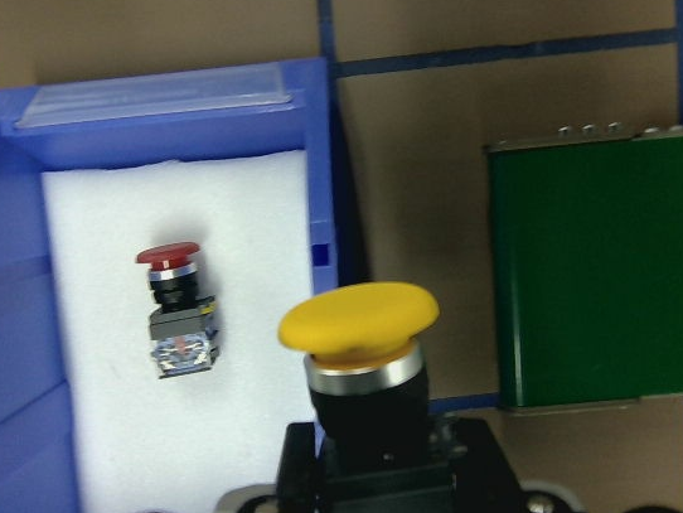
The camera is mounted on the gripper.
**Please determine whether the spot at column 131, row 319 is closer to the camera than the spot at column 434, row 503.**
no

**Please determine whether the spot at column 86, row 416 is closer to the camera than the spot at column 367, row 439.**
no

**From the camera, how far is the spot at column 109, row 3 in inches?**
Somewhere near 15.4 inches.

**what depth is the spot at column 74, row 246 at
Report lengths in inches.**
Looks like 15.0 inches.

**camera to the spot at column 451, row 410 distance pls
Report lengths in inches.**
The camera is 16.5 inches from the spot at column 451, row 410.

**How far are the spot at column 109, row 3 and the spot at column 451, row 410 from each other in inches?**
Looks like 14.4 inches.

